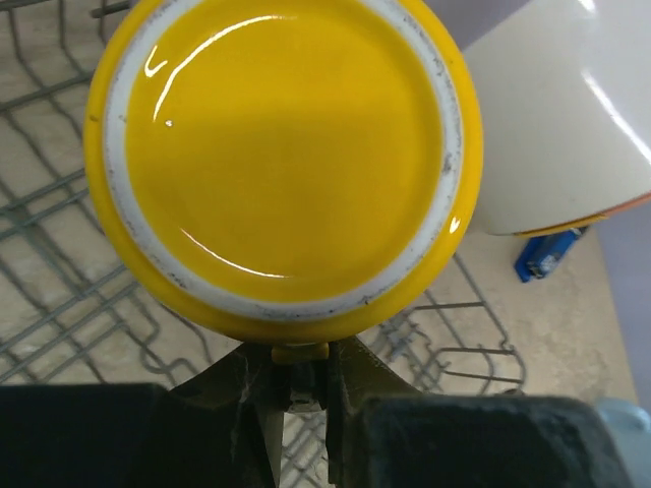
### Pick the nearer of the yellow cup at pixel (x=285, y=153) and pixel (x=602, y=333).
the yellow cup at pixel (x=285, y=153)

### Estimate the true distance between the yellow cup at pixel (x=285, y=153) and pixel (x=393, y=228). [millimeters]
25 millimeters

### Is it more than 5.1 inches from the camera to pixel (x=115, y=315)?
yes

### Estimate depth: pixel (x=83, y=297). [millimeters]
265 millimeters

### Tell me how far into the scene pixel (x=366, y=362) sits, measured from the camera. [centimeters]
9.0 centimeters

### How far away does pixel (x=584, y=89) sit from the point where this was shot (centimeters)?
27.8 centimeters

